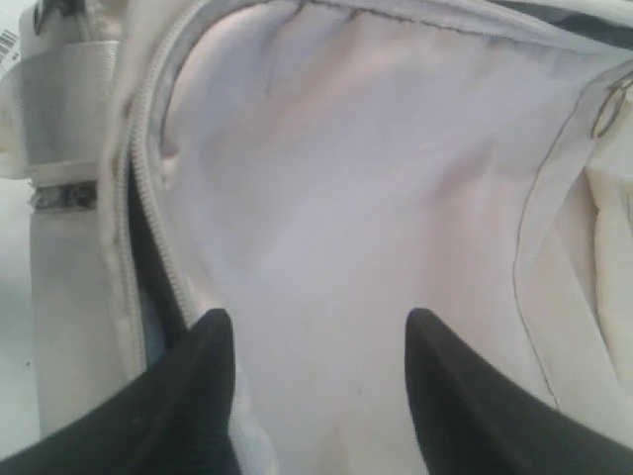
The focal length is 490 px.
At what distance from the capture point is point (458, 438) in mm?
82

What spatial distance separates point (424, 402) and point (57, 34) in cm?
14.8

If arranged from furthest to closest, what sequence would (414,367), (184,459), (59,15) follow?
(59,15)
(414,367)
(184,459)

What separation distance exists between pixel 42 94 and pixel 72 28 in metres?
0.023

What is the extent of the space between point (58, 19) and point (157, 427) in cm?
13.3

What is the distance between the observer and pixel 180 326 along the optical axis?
14.3 centimetres

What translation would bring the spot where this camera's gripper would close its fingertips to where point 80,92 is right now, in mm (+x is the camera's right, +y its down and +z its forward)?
(-74, -72, 31)

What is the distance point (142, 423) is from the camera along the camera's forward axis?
0.071 metres

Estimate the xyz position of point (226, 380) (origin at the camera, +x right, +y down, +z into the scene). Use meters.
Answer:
(-0.020, 0.036, 0.108)

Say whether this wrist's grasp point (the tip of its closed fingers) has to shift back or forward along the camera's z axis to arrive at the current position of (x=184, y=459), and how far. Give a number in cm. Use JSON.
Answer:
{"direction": "back", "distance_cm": 4.0}

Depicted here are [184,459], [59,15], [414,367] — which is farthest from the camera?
[59,15]

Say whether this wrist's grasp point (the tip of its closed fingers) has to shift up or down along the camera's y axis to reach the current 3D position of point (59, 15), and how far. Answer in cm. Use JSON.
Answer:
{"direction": "up", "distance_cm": 9.5}

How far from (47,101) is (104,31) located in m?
0.029

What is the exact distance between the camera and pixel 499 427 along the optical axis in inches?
2.75

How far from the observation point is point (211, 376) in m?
0.097

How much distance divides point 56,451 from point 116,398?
1.6 cm

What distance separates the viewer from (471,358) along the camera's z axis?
0.304ft

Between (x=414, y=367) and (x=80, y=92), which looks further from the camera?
(x=80, y=92)

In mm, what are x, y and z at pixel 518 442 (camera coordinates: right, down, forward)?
(27, 30, 65)

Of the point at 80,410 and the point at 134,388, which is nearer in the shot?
the point at 134,388

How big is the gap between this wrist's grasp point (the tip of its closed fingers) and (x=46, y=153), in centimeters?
10.9

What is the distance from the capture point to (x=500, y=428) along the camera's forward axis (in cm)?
6.9

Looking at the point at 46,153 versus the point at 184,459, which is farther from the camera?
the point at 46,153

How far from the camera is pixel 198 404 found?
0.291 feet

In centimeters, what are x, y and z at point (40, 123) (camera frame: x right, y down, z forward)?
(-8.8, -3.0, 15.7)

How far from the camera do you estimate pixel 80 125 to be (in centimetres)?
15.2
